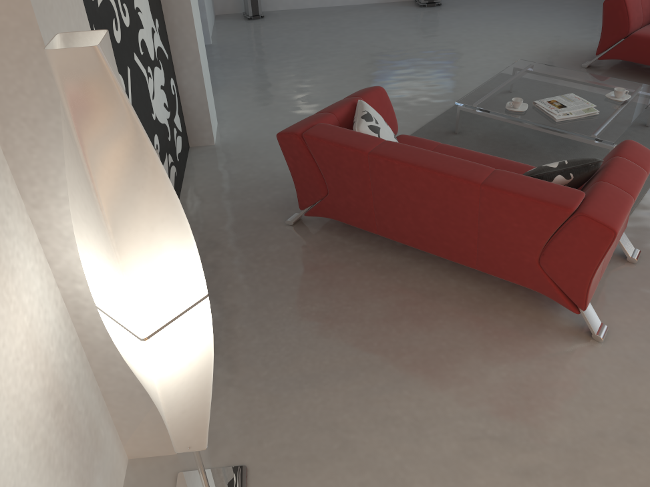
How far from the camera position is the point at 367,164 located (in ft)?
9.89

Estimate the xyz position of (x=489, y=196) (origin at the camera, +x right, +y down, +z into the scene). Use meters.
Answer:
(0.74, -0.21, 2.69)

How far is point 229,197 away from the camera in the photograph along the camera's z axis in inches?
160

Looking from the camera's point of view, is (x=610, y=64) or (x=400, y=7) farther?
(x=400, y=7)

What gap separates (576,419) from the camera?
2525 mm

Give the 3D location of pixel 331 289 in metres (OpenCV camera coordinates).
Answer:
(0.03, 0.25, 3.25)

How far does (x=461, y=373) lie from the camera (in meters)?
2.75

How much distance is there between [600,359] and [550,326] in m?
0.28

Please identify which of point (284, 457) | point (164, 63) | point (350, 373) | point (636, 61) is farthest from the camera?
point (636, 61)

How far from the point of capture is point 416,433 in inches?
98.4

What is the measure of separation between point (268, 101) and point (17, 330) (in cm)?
406

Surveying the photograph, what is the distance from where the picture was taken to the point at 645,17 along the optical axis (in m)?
5.38

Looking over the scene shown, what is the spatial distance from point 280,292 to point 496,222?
120cm

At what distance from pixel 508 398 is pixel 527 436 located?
0.20 m

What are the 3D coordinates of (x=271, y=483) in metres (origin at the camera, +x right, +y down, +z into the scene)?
(-0.21, 0.95, 2.34)

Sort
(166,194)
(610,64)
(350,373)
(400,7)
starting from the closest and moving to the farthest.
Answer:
(166,194) < (350,373) < (610,64) < (400,7)

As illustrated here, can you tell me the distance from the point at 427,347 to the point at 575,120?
7.28 ft

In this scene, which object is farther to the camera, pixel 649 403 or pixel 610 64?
pixel 610 64

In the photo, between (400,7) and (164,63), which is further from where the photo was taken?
(400,7)

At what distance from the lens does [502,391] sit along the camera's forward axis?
2657 millimetres

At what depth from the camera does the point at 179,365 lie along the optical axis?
1.69 m

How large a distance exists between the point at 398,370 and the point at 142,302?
159 centimetres

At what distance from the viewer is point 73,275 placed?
1.87 metres
